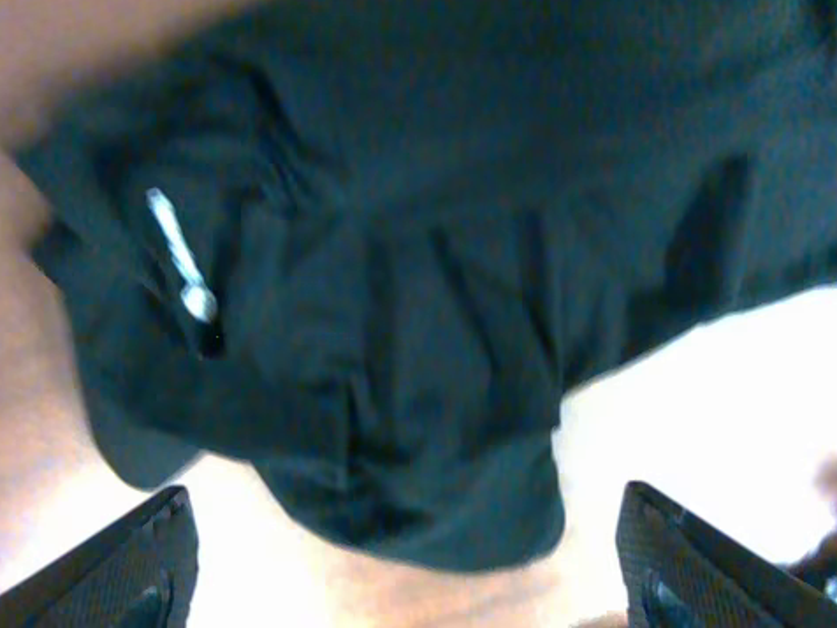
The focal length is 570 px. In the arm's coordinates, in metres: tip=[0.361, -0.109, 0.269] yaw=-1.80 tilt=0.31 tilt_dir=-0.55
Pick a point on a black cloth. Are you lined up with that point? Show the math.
Black cloth: pixel (493, 182)
Going straight down, the gripper lands at: (366, 297)
Gap right in the image ≈ 0.077 m
Gap up in the image ≈ 0.071 m
Image right, in the arm's axes = (cos(yaw), sin(yaw)) = (cos(-1.80), sin(-1.80)) = (-0.227, -0.974)
Image up, in the arm's axes = (-sin(yaw), cos(yaw)) = (0.974, -0.227)
Move = gap right × image right + gap up × image up = 0.077 × (-0.227, -0.974) + 0.071 × (0.974, -0.227) = (0.052, -0.091) m
New position = tip + move = (0.361, -0.109) + (0.052, -0.091) = (0.413, -0.200) m
Distance to move = √(0.052² + (-0.091)²) = 0.105 m
Lined up (within 0.02 m)? 0.105 ≥ 0.02, so no
